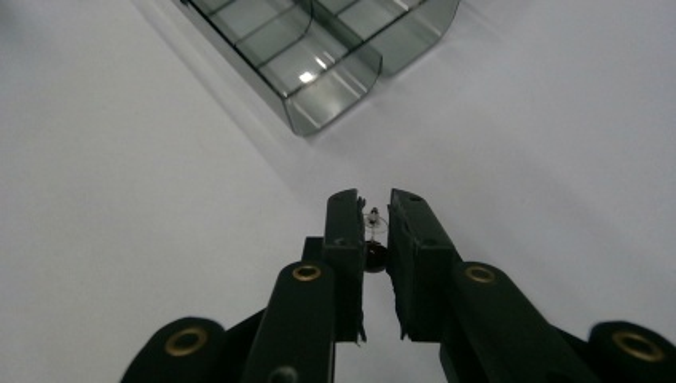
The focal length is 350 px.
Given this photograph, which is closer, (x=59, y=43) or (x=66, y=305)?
(x=66, y=305)

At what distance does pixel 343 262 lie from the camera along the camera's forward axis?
0.238 ft

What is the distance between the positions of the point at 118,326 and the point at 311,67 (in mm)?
174

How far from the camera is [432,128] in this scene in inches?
7.66

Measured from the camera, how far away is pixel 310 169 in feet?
0.62

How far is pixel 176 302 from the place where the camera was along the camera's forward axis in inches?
6.66

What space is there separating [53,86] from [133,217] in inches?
4.52

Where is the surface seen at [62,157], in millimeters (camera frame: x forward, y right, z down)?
(203, -162, -20)

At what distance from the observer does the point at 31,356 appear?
0.17 meters

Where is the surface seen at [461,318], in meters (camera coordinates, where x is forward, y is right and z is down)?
(0.062, 0.022, 0.023)

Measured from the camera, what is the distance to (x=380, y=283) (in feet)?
0.55

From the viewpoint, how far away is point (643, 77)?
198 millimetres

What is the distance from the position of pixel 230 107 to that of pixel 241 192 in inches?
2.19

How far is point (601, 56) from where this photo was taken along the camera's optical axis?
0.20m

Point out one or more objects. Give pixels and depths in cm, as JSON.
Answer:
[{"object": "box", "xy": [335, 82], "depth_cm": 17.1}]

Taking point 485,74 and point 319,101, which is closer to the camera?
point 319,101

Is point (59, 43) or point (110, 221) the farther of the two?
point (59, 43)

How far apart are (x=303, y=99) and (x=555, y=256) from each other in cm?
14.2
